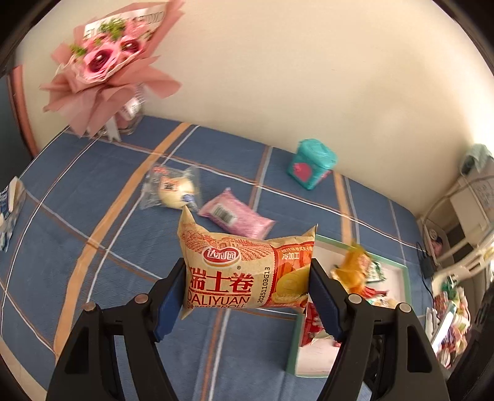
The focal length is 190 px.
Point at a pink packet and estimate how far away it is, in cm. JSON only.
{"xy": [236, 214], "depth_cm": 28.7}
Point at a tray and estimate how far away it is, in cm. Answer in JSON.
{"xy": [296, 348], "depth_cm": 20.2}
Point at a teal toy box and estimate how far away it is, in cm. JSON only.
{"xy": [310, 162], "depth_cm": 36.2}
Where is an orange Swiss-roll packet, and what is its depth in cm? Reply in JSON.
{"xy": [243, 271], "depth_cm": 8.8}
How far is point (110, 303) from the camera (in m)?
0.19
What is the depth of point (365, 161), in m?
0.47
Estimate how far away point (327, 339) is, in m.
0.23
